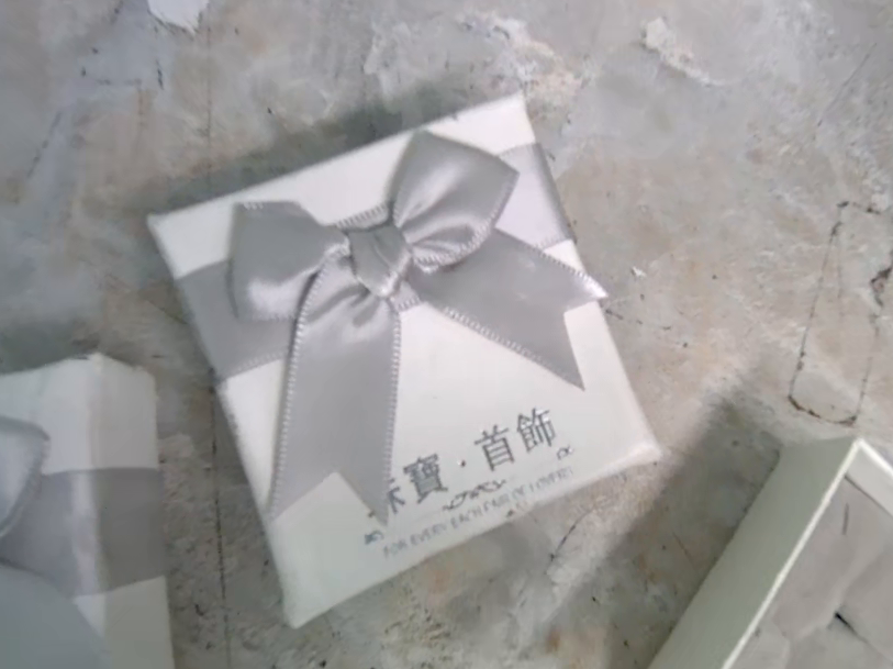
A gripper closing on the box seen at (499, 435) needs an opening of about 7 centimetres.
